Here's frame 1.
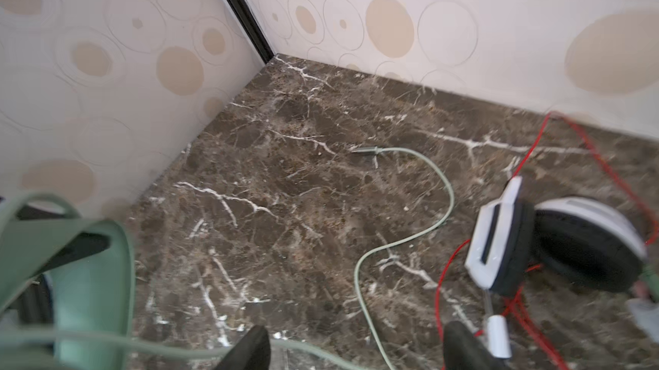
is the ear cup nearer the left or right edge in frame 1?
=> Right.
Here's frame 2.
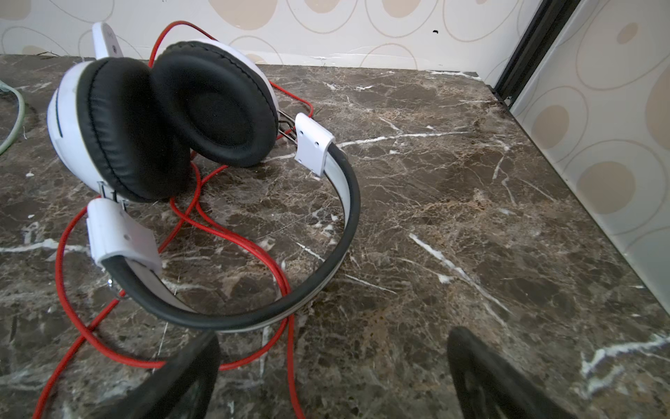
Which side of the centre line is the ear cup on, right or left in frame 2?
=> Left.
